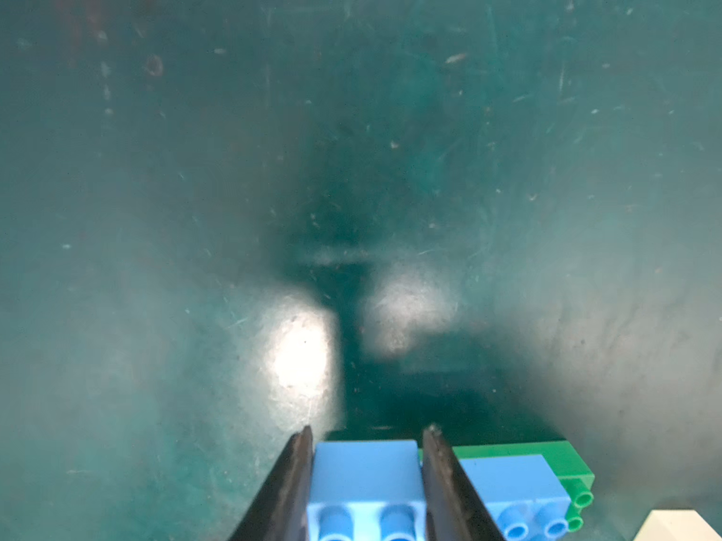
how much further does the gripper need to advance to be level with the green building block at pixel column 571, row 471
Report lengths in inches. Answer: 1.2
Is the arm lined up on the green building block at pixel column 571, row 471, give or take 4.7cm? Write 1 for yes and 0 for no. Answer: 0
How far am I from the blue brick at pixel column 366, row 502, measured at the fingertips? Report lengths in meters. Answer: 0.015
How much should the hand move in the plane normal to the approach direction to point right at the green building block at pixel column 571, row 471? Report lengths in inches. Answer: 3.7 right, then 2.1 down
